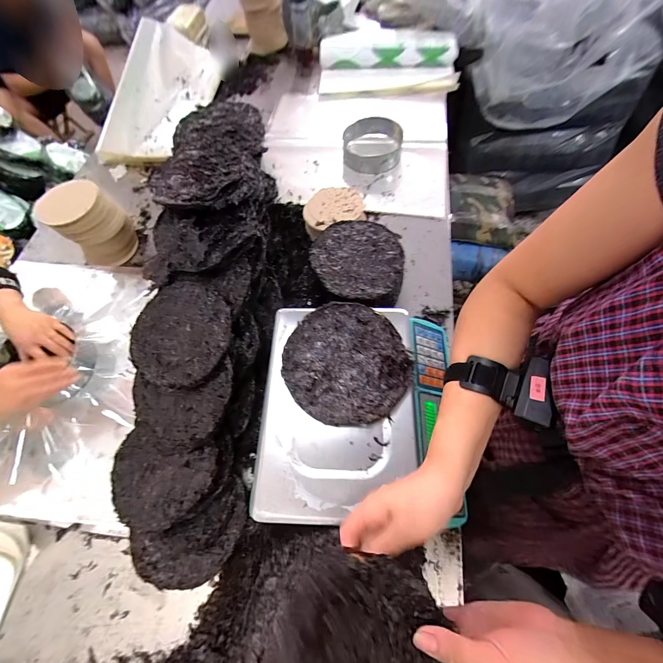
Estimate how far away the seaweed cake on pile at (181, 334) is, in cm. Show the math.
Edge pixels: (181, 281), (181, 388)
True size ≈ 19.6 cm
Size in the image = 388 - 281 = 107 px
Focal length ≈ 300 px
Distance from the camera = focal length × true size / size in the image = 300 × 19.6 / 107 = 55.0 cm
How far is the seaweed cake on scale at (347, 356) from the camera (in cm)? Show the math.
Edge pixels: (281, 364), (413, 364)
True size ≈ 21.2 cm
Size in the image = 413 - 281 = 132 px
Distance from the camera = focal length × true size / size in the image = 300 × 21.2 / 132 = 48.2 cm
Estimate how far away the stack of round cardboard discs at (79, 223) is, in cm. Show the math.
Edge pixels: (49, 190), (132, 258)
True size ≈ 27.2 cm
Size in the image = √((132 - 49)² + (258 - 190)²) = 107 px
Distance from the camera = focal length × true size / size in the image = 300 × 27.2 / 107 = 76.3 cm
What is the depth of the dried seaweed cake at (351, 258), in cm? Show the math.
Edge pixels: (309, 261), (405, 261)
True size ≈ 20.0 cm
Size in the image = 405 - 309 = 96 px
Distance from the camera = focal length × true size / size in the image = 300 × 20.0 / 96 = 62.5 cm
